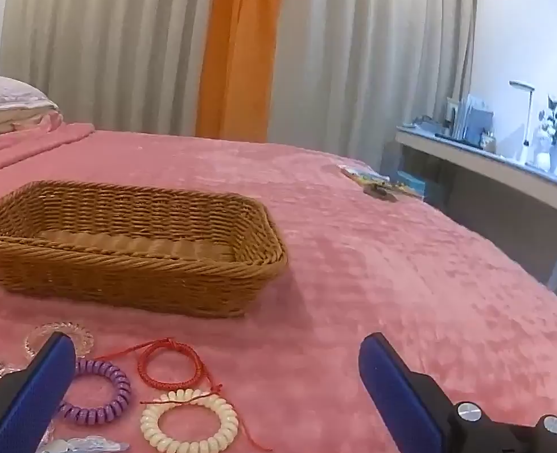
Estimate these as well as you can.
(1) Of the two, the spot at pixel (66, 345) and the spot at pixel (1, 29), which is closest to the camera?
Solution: In this photo, of the spot at pixel (66, 345) and the spot at pixel (1, 29), the one closer to the camera is the spot at pixel (66, 345).
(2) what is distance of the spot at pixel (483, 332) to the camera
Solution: The distance from the camera to the spot at pixel (483, 332) is 33.9 cm.
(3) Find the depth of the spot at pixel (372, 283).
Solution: Seen from the camera, the spot at pixel (372, 283) lies at a depth of 41.3 cm.
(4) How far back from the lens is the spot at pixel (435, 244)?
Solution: The photo places the spot at pixel (435, 244) at a depth of 60.8 cm.
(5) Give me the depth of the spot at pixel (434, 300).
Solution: The estimated depth of the spot at pixel (434, 300) from the camera is 39.7 cm.
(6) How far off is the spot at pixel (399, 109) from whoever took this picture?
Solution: The spot at pixel (399, 109) sits 176.5 cm from the camera.
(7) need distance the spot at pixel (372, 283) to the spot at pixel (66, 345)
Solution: Taking depth into account, the spot at pixel (372, 283) and the spot at pixel (66, 345) are 37.2 cm apart.
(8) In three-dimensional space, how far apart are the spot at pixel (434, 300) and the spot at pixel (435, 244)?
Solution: Measured point to point, the spot at pixel (434, 300) and the spot at pixel (435, 244) are 24.0 cm apart.
